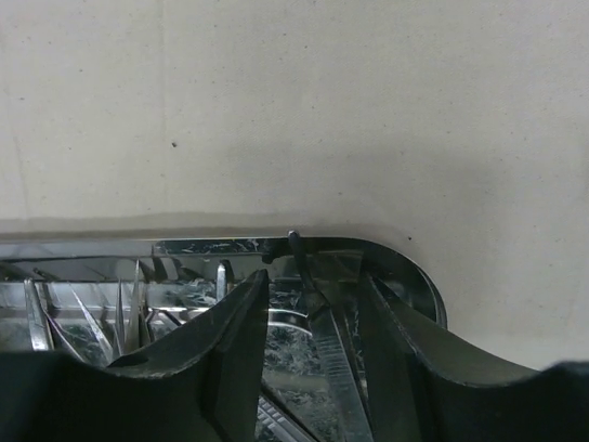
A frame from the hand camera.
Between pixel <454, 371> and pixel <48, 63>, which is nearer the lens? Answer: pixel <454, 371>
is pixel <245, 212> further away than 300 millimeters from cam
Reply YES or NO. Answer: NO
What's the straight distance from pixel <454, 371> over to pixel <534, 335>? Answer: about 103 millimeters
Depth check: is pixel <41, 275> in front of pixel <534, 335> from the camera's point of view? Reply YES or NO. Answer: NO
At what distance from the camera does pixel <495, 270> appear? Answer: about 141 millimeters
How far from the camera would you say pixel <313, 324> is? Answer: about 161 millimeters
